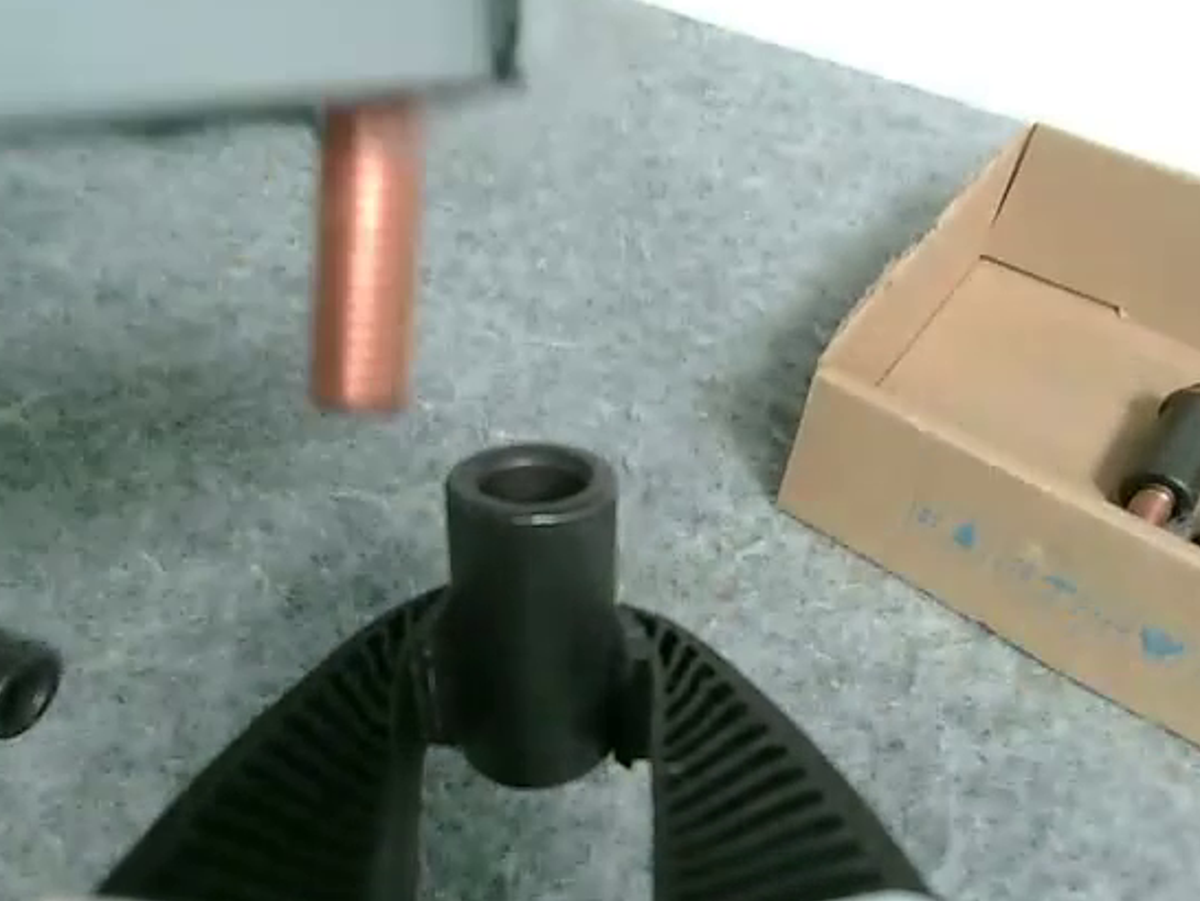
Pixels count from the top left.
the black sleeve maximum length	1.5 inches.
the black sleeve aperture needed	0.8 inches.
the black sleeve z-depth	4.1 inches.
